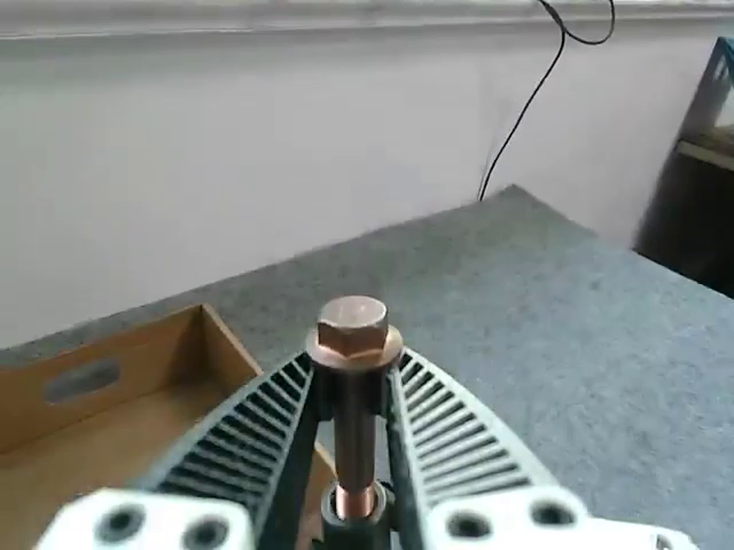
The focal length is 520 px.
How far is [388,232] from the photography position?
2.092ft

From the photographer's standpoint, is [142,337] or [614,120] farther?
[614,120]

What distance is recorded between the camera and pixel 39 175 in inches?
14.57

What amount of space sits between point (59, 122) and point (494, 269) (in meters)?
0.43

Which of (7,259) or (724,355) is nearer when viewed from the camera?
(7,259)

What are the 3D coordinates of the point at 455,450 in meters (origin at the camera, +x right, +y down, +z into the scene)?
(0.015, 0.029, 0.086)

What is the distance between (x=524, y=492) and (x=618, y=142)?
97.0 centimetres

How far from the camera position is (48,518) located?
31.4 cm

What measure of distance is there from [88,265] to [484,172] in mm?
502

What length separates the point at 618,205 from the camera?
1.04 m

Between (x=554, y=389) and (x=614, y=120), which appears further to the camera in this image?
(x=614, y=120)

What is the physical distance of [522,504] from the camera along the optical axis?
2.84 inches

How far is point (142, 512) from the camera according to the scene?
0.07 metres

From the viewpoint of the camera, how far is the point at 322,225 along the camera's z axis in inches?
22.54

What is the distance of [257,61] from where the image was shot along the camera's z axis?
0.43 metres

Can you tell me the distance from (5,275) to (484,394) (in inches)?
15.07

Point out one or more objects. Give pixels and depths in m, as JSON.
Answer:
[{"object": "copper-coloured bolt", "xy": [354, 330], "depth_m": 0.108}]

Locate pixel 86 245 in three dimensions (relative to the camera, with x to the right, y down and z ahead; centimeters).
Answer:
(-22.6, -2.3, 42.0)
